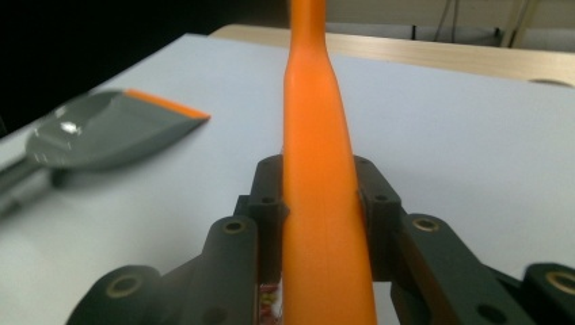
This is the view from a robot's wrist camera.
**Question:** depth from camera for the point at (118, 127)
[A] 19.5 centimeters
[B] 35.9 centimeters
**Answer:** [B]

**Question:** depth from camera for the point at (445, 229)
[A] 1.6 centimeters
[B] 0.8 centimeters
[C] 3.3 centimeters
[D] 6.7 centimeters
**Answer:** [D]

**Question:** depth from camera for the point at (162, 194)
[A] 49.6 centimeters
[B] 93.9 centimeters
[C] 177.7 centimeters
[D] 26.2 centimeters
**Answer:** [D]

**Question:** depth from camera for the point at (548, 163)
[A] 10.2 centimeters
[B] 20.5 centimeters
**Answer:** [B]

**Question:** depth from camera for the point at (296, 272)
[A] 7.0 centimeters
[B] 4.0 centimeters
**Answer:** [A]

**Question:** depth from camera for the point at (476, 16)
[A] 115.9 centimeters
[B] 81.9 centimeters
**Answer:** [A]

